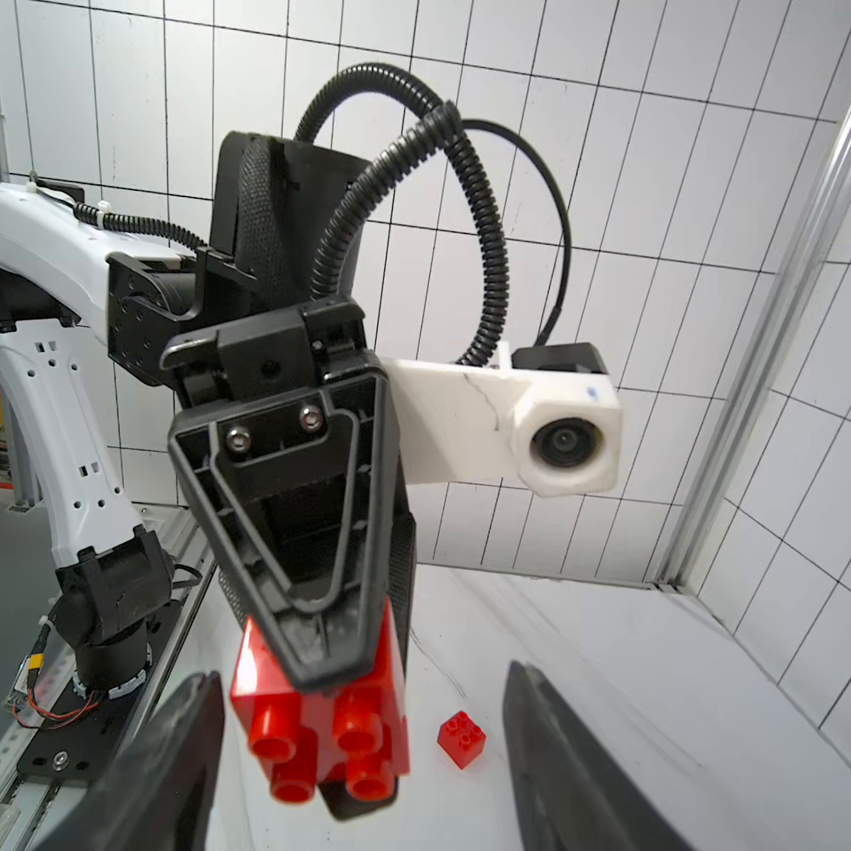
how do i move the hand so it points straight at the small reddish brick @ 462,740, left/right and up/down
3.8 inches to the right and 14.5 inches down.
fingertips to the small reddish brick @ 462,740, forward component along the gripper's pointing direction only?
It's 8.7 inches.
